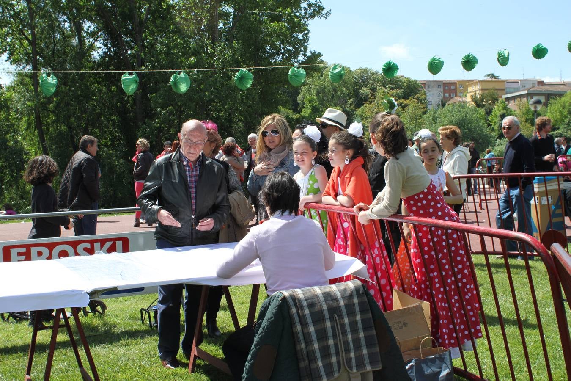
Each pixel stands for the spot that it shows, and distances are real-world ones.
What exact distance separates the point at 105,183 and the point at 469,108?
49.8m

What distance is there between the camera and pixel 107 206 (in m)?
26.7

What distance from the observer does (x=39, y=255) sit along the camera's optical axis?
5.50 m

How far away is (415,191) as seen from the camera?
3.78 meters

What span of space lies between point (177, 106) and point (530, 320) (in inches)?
950

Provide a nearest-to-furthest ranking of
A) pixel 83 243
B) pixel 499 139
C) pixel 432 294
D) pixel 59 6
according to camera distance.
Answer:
pixel 432 294
pixel 83 243
pixel 59 6
pixel 499 139

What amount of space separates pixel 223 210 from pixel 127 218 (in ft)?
40.2

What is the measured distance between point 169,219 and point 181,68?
75.5 ft

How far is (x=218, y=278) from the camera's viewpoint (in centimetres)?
320

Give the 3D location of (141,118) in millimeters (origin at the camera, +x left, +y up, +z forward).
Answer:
(8268, 4116, 28266)

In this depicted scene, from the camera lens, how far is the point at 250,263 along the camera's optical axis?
3.17 meters

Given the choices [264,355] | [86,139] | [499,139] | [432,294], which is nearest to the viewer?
[264,355]

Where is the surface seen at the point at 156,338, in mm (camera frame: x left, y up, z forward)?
(1267, -1450, 4828)

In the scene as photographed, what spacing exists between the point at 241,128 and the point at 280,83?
3.68 m

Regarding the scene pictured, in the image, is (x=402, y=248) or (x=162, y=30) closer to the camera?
(x=402, y=248)

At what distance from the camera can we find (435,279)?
369 cm

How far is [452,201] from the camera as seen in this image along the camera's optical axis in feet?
20.4

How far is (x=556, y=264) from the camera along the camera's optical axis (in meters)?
2.38

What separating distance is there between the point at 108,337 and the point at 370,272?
9.06 feet

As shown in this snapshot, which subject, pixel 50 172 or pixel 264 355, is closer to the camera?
pixel 264 355

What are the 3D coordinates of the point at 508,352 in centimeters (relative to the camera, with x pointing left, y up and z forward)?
(-141, -102, 311)

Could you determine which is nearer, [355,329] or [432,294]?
[355,329]

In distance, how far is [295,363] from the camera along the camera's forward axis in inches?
96.3
